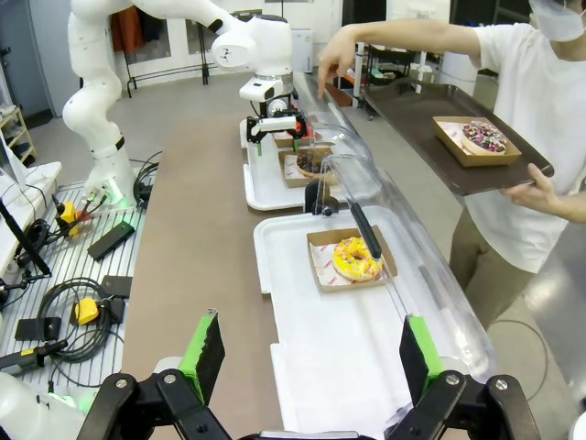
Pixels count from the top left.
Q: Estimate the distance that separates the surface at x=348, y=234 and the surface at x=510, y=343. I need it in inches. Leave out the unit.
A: 53.2
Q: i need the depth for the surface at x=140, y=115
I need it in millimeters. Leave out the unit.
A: 3158
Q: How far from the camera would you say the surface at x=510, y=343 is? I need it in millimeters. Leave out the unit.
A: 1368
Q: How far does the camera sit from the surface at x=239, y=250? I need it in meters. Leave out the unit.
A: 0.654
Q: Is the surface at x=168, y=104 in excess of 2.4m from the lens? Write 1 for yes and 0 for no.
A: 1
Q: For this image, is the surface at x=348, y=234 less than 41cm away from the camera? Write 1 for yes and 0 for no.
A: 0
